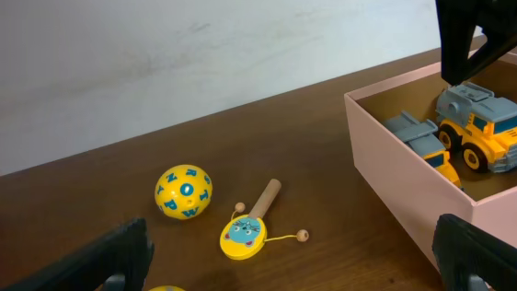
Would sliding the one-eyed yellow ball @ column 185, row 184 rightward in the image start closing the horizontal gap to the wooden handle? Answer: yes
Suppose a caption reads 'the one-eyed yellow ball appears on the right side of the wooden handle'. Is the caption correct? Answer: no
